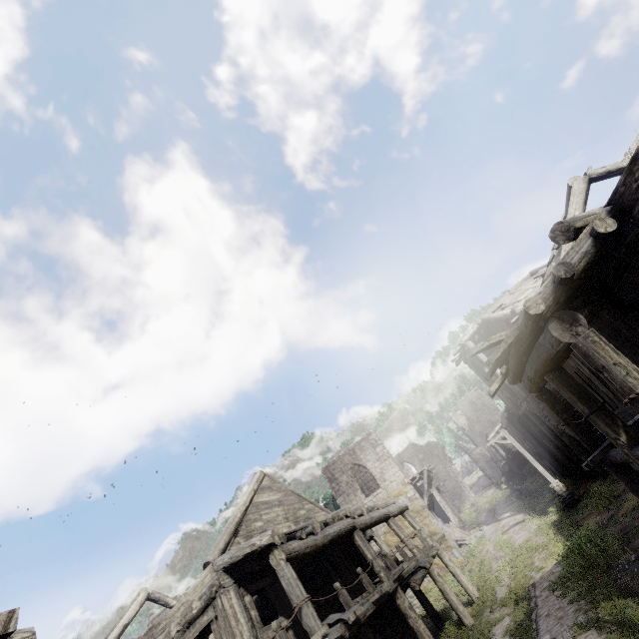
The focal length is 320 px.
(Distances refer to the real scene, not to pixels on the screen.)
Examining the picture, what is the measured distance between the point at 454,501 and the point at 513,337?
48048mm

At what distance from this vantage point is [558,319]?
18.0 feet

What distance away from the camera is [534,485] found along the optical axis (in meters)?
27.5

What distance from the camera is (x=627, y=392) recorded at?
15.3 feet

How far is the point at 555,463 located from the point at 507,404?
16.3ft

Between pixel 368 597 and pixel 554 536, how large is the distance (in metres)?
9.96

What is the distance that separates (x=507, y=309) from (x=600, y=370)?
1666 centimetres

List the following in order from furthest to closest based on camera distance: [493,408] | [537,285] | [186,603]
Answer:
1. [493,408]
2. [537,285]
3. [186,603]

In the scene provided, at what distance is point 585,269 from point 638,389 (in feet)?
6.91

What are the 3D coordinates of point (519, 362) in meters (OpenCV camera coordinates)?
(4.80, 1.04, 7.66)

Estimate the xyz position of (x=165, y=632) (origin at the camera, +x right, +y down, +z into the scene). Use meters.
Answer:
(-4.79, 9.72, 9.92)

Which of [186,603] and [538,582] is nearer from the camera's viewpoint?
[186,603]

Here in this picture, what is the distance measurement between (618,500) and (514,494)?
20.6 m

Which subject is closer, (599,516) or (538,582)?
(538,582)

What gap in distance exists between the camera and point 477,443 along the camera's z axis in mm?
46469

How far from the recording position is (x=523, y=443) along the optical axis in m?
30.8

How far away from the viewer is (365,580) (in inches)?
406

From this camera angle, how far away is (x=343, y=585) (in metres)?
12.8

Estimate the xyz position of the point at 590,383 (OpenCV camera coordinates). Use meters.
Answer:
(9.29, 2.21, 10.95)

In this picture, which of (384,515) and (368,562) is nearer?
(368,562)

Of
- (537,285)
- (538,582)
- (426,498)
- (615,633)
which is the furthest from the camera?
(426,498)

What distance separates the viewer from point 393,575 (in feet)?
36.5

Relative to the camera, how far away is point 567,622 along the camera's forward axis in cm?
754
